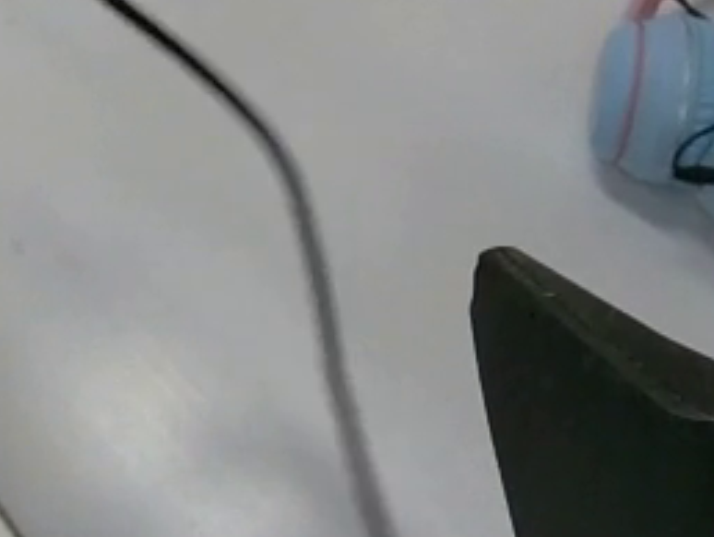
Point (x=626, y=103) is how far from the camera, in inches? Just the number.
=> 20.4
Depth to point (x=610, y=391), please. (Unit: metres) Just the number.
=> 0.105
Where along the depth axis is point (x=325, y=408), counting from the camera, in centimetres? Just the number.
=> 51.8
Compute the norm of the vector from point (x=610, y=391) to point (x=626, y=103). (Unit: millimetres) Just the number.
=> 434
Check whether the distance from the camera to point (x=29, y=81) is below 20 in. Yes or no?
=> no
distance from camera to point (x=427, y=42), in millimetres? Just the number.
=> 625
